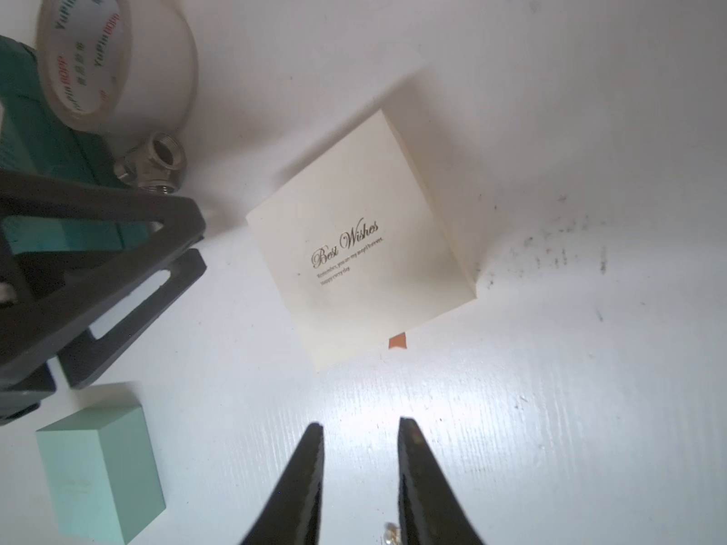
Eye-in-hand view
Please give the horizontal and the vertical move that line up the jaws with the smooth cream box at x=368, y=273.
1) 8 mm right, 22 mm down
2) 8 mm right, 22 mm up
2
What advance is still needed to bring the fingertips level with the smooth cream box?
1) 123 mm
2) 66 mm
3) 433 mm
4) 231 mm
2
